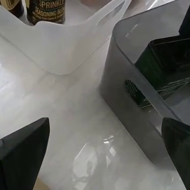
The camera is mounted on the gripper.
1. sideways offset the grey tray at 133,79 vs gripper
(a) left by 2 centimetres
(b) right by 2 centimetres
(b)
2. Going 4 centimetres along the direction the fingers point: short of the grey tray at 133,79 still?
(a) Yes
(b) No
(b)
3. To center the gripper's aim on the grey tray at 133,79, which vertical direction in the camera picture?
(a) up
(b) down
(a)
